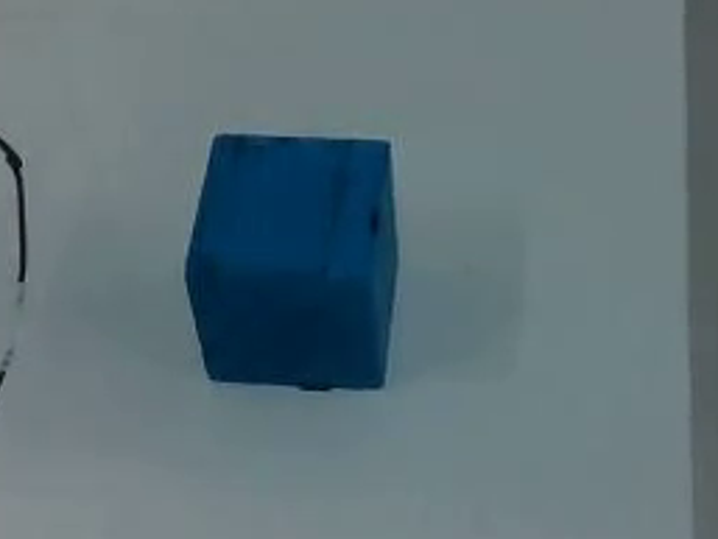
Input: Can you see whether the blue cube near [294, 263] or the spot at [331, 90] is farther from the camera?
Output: The spot at [331, 90]
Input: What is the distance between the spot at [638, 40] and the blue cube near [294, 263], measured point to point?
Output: 17.7 cm
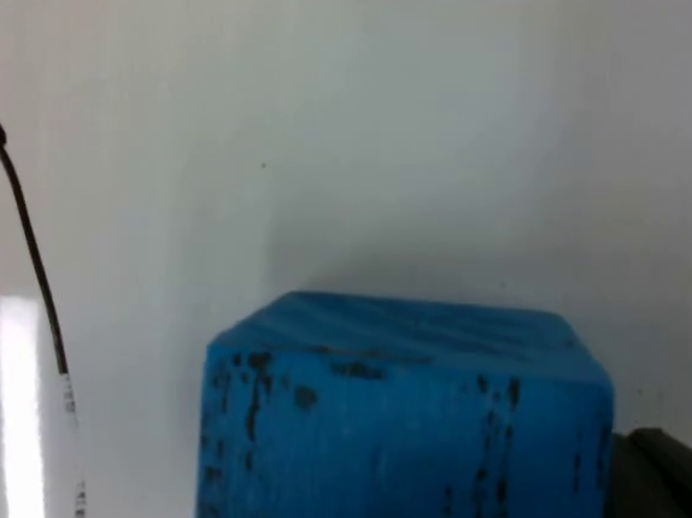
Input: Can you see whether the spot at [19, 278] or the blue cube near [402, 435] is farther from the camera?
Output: The spot at [19, 278]
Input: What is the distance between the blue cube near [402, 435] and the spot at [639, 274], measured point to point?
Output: 6.4 cm
